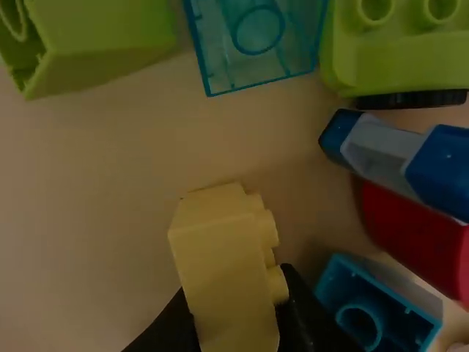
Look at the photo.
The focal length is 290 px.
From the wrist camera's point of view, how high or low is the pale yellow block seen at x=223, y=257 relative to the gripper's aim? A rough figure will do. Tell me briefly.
Moving 1 inch up aligns it.
